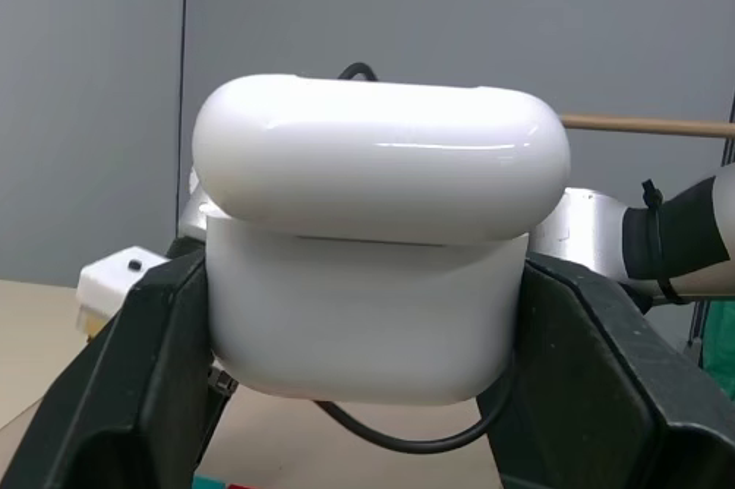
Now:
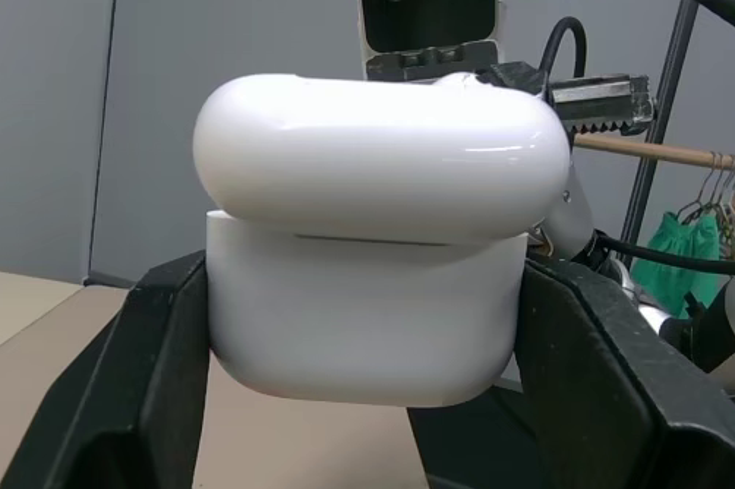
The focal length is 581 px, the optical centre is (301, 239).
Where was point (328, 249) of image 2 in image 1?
moved
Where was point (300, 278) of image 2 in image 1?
moved
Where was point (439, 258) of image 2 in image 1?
moved
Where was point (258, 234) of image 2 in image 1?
moved
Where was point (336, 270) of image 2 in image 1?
moved
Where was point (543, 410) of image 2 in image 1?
on the gripper
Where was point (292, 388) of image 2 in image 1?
on the gripper
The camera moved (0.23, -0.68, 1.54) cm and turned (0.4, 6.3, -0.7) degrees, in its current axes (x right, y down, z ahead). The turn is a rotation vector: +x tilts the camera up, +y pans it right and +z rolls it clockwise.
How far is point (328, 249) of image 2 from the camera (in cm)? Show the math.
Match in image 1: it moved, so can't triangulate
Depth by eye ≈ 8.5 cm
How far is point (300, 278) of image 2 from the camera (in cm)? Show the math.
Match in image 1: it moved, so can't triangulate
Depth by eye ≈ 8.6 cm
